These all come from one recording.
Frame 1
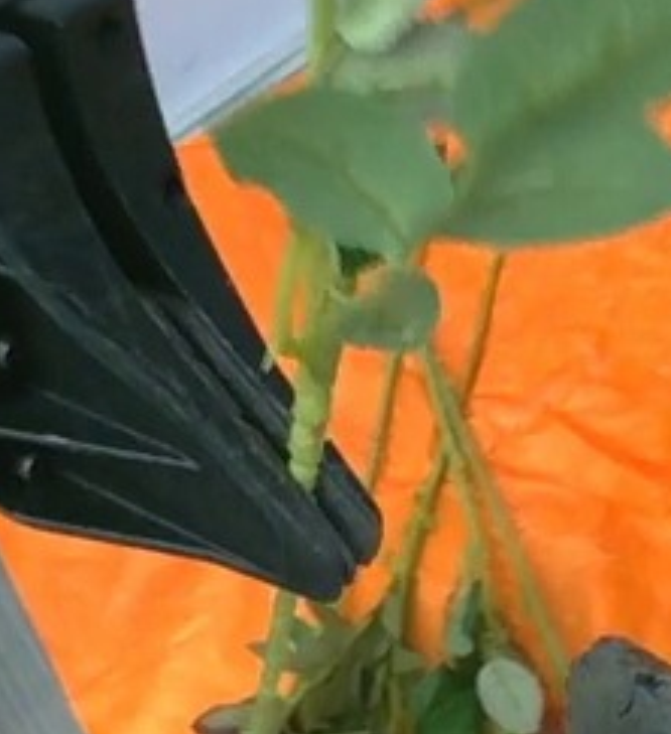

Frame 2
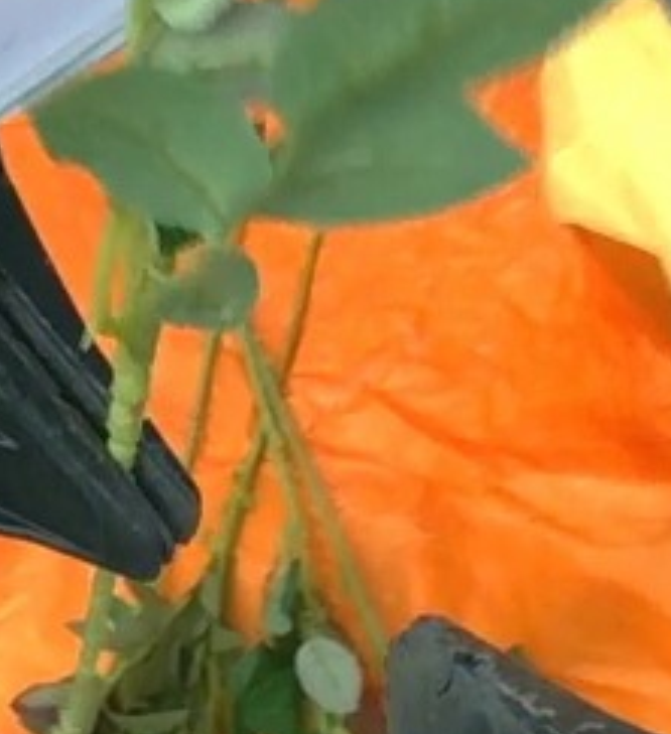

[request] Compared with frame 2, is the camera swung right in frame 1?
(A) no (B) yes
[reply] A
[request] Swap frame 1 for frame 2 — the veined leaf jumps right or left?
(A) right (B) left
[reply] B
